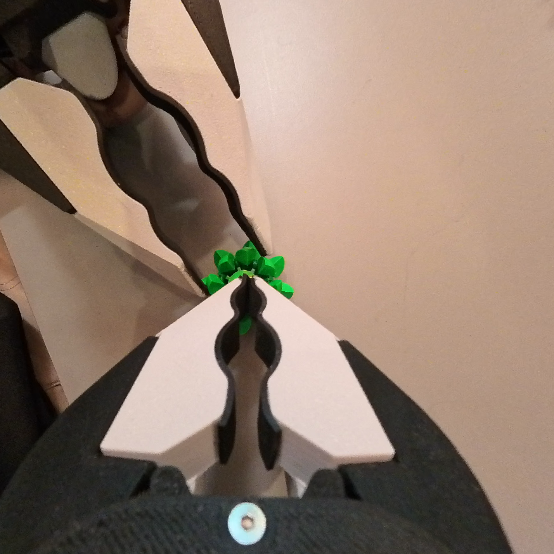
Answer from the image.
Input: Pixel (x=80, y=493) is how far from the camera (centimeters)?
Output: 5.0 cm
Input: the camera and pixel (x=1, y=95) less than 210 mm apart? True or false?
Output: True
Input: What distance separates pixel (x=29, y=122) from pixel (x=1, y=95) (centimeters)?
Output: 0.9 cm
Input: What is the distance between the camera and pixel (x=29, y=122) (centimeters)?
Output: 10.2 cm
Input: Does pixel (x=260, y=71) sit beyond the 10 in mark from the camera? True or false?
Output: False
